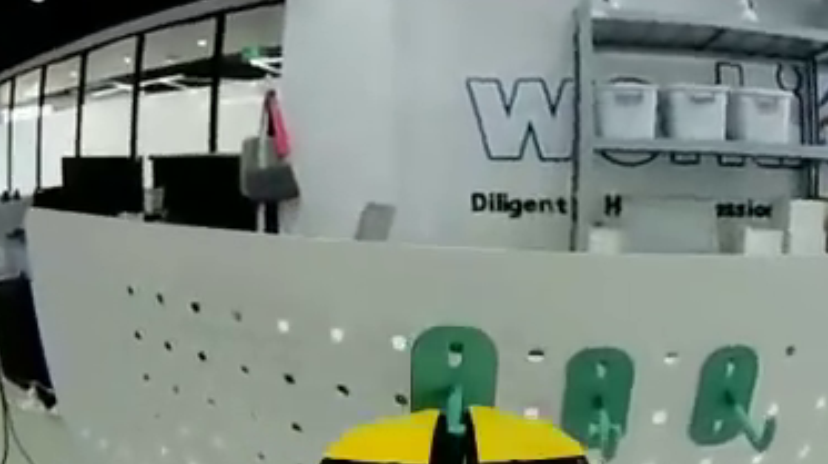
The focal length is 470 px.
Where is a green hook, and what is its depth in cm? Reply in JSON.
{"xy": [451, 376], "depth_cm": 16.6}
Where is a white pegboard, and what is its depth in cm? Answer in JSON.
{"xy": [180, 354], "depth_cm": 19.9}
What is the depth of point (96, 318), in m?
0.21
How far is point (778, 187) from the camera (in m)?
2.24
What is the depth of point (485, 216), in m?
2.59
